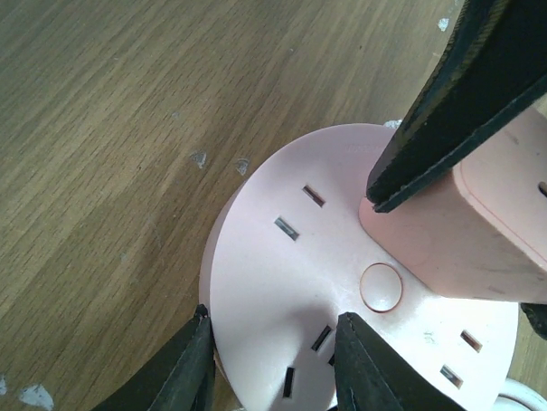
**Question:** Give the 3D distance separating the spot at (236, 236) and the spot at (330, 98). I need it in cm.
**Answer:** 8.0

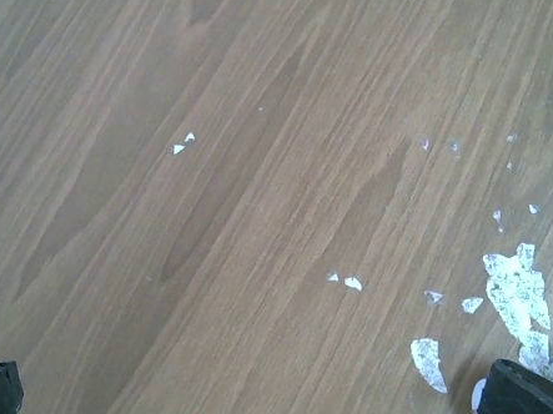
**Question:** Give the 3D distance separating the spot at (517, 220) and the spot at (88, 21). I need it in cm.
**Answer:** 27.9

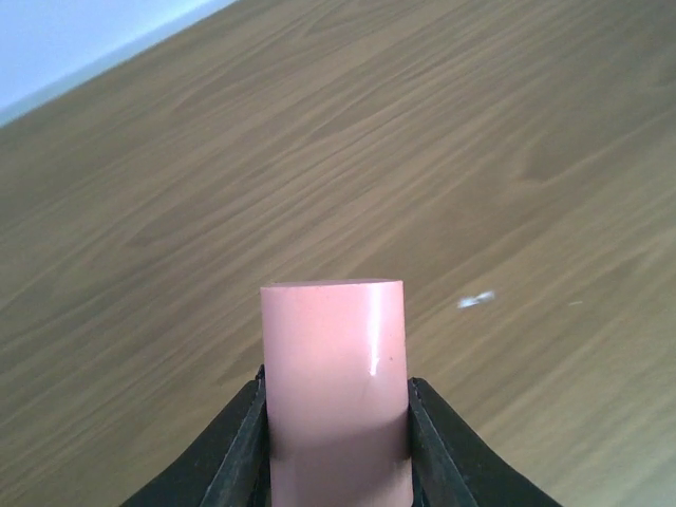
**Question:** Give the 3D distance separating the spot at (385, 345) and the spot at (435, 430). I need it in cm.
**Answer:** 1.7

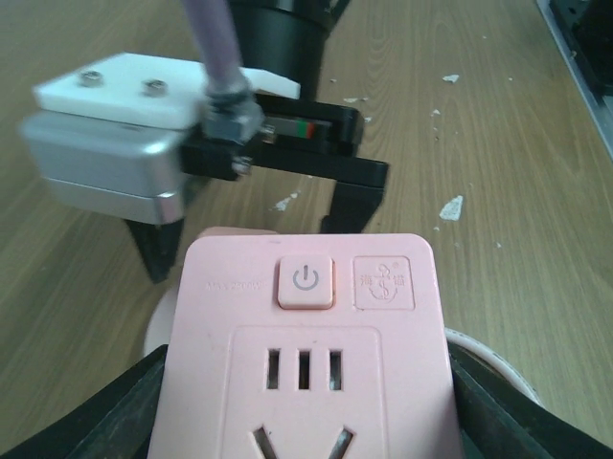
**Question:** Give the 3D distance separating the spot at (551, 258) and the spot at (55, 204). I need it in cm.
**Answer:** 36.0

